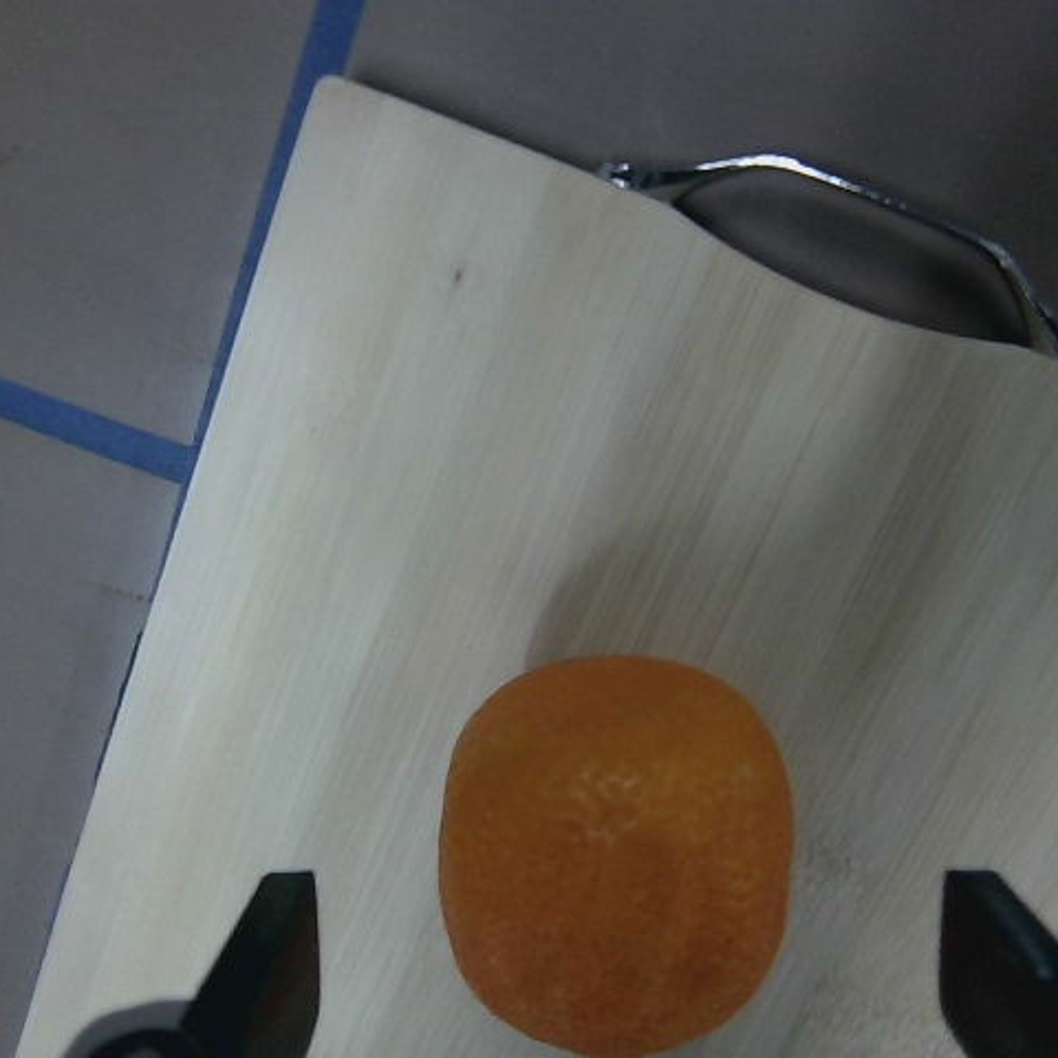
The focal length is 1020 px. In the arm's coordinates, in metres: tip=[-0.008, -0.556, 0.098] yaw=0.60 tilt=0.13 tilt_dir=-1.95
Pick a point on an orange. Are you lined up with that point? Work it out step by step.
Orange: pixel (620, 847)
Spot straight below the gripper: (624, 845)
Gap right in the image ≈ -0.001 m
Gap up in the image ≈ -0.001 m
Image right, in the arm's axes = (cos(yaw), sin(yaw)) = (cos(0.60), sin(0.60)) = (0.825, 0.565)
Image up, in the arm's axes = (-sin(yaw), cos(yaw)) = (-0.565, 0.825)
Move = gap right × image right + gap up × image up = -0.001 × (0.825, 0.565) + (-0.001) × (-0.565, 0.825) = (0.000, -0.001) m
New position = tip + move = (-0.008, -0.556) + (0.000, -0.001) = (-0.008, -0.557) m
Distance to move = √(0.000² + (-0.001)²) = 0.001 m
Lined up (within 0.02 m)? 0.001 < 0.02, so yes
